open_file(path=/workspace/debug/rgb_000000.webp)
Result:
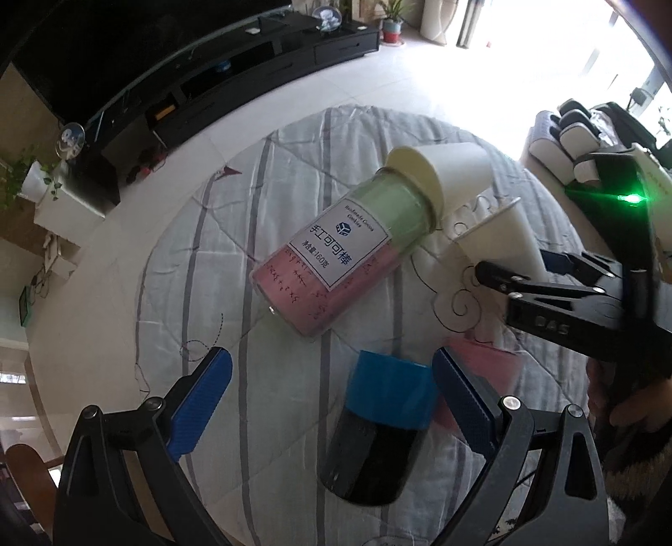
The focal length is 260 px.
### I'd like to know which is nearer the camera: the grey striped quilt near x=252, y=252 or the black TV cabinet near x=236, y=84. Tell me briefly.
Looks like the grey striped quilt.

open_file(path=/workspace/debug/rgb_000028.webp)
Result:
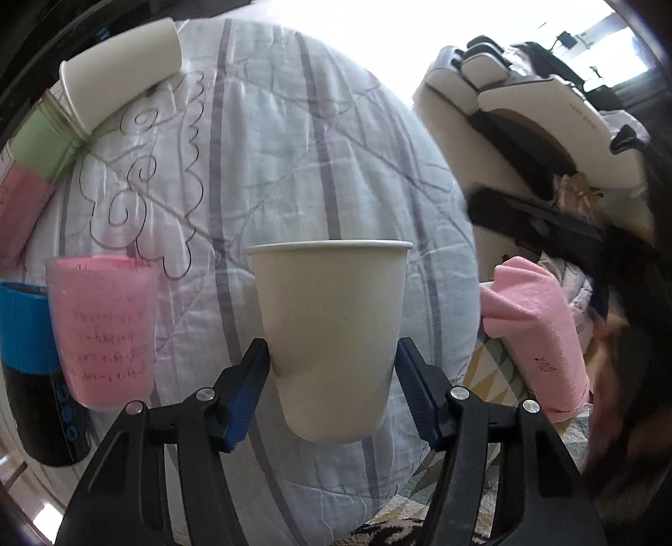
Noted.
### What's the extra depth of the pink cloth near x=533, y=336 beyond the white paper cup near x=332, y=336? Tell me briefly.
Close to 14.7in.

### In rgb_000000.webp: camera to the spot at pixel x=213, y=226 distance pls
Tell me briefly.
Close to 9.4in.

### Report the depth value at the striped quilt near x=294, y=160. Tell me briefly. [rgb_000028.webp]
Maybe 6.0in.

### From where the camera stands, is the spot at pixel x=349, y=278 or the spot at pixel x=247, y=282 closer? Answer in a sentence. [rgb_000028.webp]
That's the spot at pixel x=349, y=278.

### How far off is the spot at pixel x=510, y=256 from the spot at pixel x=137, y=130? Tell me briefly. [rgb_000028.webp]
Just about 60.1in.

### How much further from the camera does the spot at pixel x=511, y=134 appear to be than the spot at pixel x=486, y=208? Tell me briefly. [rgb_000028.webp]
Something like 36.9in.

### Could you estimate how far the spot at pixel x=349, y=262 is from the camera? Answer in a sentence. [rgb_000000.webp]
The camera is 6.4in from the spot at pixel x=349, y=262.

